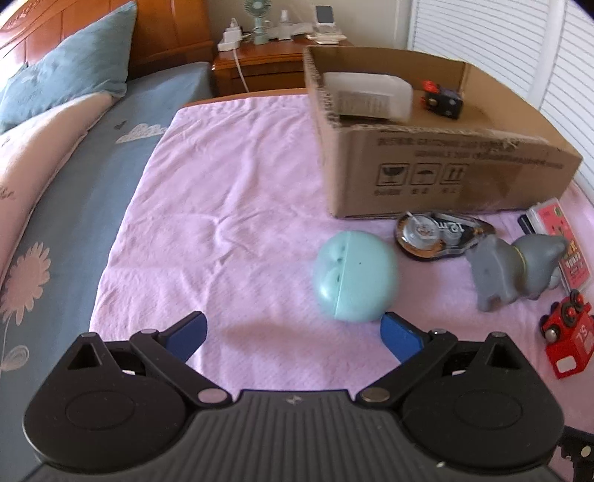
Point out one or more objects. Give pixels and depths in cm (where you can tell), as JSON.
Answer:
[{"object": "red toy train", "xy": [566, 343]}, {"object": "grey toy animal", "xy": [515, 267], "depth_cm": 12.4}, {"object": "mint earbud case", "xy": [356, 275], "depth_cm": 13.5}, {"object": "correction-tape dispenser", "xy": [438, 236], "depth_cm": 17.2}, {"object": "nightstand", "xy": [260, 63], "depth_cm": 67.6}, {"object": "open cardboard box", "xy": [446, 163], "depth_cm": 15.3}]

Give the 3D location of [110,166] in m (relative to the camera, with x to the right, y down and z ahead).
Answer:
(-0.338, -0.153, 0.412)

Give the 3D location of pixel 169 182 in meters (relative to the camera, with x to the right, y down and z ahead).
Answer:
(-0.117, -0.062, 0.235)

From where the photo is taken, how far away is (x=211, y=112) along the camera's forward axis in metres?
0.316

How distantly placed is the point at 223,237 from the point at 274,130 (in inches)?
5.80

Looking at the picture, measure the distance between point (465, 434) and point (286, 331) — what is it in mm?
120

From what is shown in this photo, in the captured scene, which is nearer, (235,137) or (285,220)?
(285,220)

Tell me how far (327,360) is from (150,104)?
71.5cm

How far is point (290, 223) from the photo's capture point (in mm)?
199

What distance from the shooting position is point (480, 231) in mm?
175

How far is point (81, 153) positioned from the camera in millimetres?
457

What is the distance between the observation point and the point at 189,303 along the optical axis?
0.164 metres

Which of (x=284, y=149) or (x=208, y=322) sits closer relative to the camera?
(x=208, y=322)

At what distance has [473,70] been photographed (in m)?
0.273

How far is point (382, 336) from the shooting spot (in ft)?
0.436

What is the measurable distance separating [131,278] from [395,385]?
185 mm

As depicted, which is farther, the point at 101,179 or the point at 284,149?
the point at 101,179

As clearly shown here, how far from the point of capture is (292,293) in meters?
0.166
